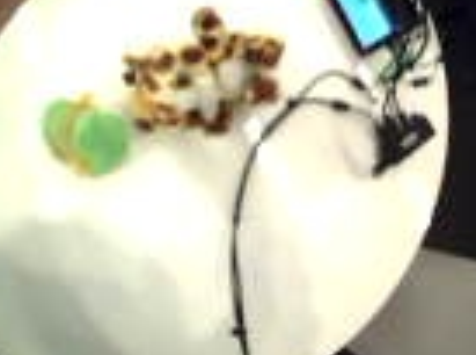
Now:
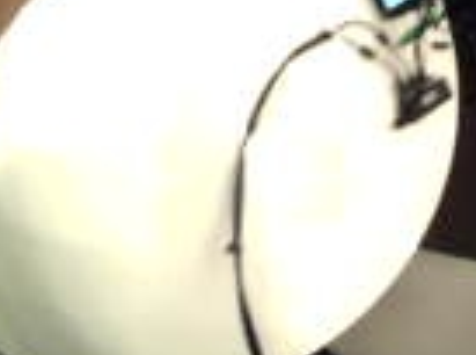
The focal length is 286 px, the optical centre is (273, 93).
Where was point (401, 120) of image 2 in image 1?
[382, 163]
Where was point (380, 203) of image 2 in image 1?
[358, 250]
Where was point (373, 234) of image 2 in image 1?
[351, 279]
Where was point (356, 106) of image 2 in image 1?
[329, 163]
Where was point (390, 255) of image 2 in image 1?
[372, 293]
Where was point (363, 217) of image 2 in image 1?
[339, 266]
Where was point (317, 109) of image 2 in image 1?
[287, 175]
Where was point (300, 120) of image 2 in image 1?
[269, 189]
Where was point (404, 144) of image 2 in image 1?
[385, 188]
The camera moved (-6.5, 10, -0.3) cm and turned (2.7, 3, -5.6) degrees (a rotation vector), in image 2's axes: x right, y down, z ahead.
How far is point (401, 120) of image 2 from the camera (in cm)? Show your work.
In image 1: (382, 163)
Lens distortion: too large to triangulate
Depth ≈ 39.2 cm
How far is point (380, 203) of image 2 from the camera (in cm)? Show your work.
In image 1: (358, 250)
Lens distortion: too large to triangulate
Depth ≈ 35.1 cm
